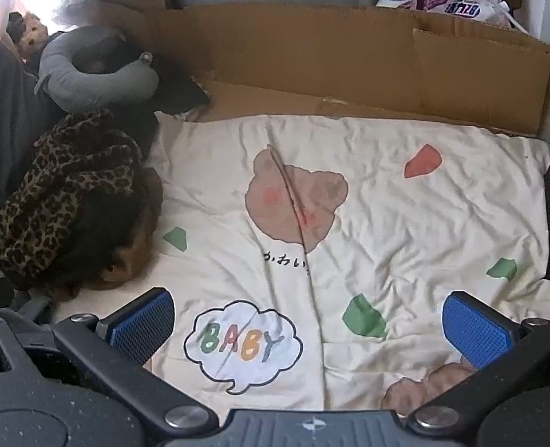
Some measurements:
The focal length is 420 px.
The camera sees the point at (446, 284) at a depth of 0.559 meters.
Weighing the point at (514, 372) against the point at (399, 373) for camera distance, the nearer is the point at (514, 372).
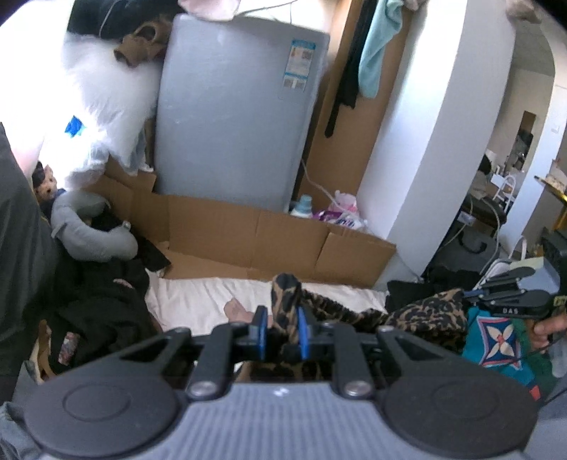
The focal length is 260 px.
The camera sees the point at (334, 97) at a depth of 0.797 meters.
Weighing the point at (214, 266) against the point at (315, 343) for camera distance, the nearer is the point at (315, 343).
